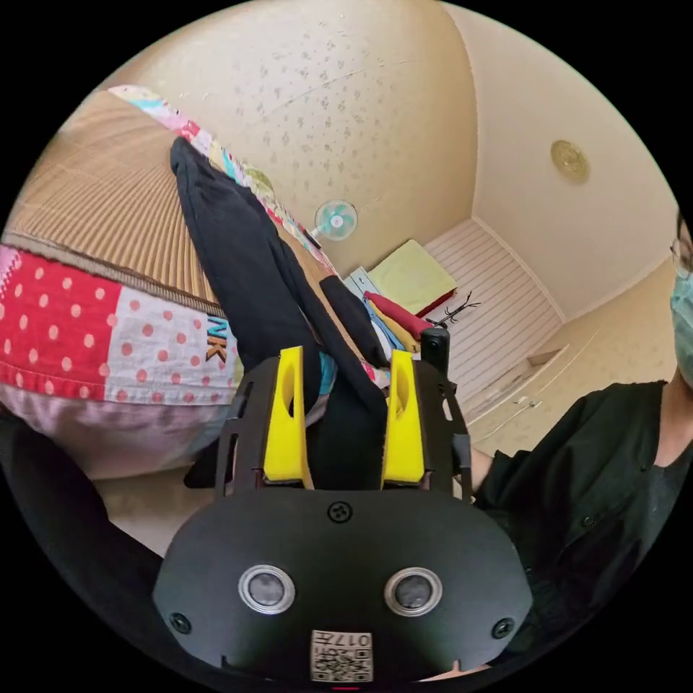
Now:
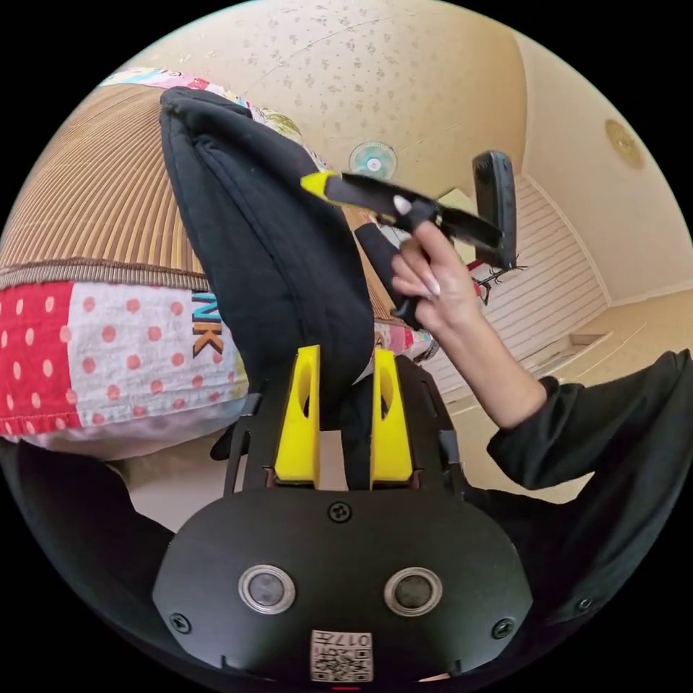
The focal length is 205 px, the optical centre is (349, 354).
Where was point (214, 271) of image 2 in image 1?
[223, 302]
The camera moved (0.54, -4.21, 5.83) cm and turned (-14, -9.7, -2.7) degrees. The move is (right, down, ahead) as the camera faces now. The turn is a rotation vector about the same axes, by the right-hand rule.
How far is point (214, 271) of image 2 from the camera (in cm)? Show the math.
Same point in image 1: (223, 302)
Lens distortion: too large to triangulate
Depth by eye ≈ 12.3 cm
